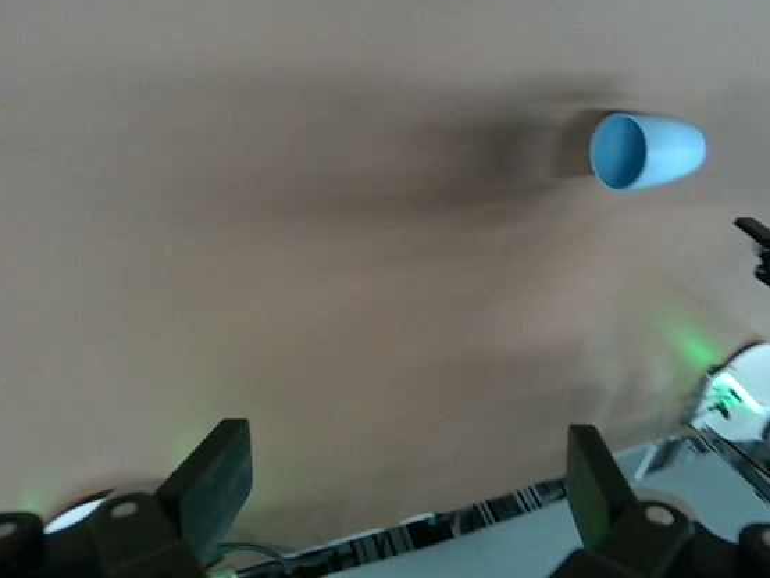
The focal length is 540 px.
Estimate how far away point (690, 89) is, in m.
0.592
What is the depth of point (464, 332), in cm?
66.0
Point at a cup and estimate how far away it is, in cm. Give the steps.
Pixel: (638, 150)
Edge pixels: (647, 116), (647, 186)
Size in pixels = 186 - 116 = 70 px
Physical size ≈ 7.0 cm
Depth = focal length × physical size / size in pixels = 540 × 7.0 / 70 = 54.0 cm
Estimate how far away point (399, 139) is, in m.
0.483
